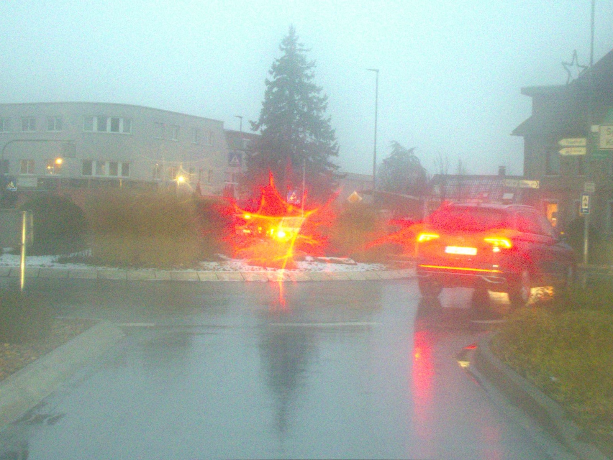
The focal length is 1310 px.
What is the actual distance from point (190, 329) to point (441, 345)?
5690 mm

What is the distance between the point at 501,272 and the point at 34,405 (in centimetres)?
1236

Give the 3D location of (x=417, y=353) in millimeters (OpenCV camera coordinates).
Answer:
(1787, 1978, 21168)

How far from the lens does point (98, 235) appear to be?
24938 millimetres

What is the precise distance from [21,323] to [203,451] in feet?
15.7

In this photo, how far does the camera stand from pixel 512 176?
44641mm

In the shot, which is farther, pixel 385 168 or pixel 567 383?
pixel 385 168

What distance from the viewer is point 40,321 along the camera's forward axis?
42.0 feet

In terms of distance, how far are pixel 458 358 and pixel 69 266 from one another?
733 cm

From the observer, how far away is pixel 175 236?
2465cm

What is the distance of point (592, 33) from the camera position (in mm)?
14824

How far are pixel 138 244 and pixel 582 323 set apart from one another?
13355 millimetres

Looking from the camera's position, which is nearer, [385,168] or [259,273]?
[259,273]

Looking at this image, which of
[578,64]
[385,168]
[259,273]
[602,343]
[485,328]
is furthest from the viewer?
[385,168]

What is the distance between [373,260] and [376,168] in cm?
3404

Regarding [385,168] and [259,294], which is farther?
[385,168]

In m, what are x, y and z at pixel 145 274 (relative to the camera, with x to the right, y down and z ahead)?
(-2.87, 0.78, 23.42)

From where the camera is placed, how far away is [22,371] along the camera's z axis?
10.8 meters

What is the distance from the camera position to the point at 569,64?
590 inches

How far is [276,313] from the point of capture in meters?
25.7

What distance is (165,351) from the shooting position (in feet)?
80.8

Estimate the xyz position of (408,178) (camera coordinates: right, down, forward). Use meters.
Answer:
(4.99, -2.52, 63.92)

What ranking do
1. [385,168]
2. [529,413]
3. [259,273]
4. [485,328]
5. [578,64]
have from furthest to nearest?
[385,168] > [259,273] > [485,328] > [578,64] > [529,413]
